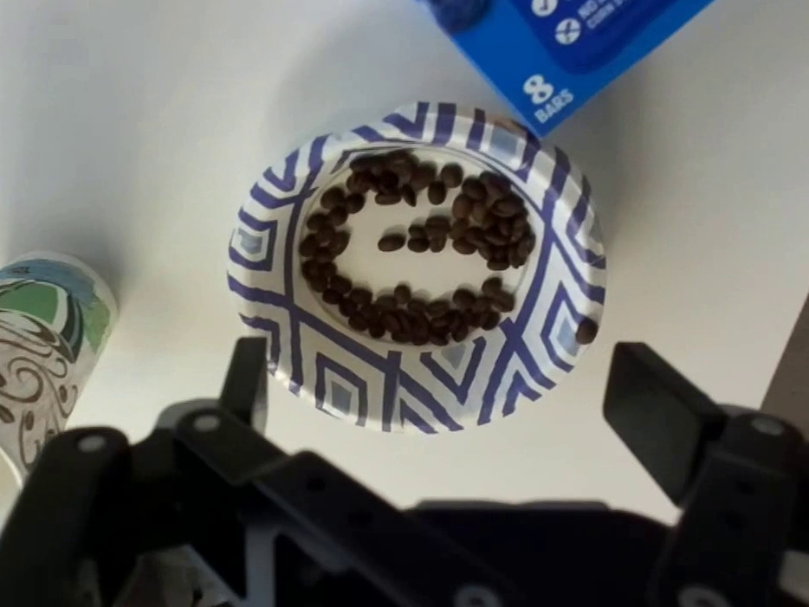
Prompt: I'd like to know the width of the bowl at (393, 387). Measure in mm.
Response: ~136 mm

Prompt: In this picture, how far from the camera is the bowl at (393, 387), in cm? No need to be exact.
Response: ~28 cm

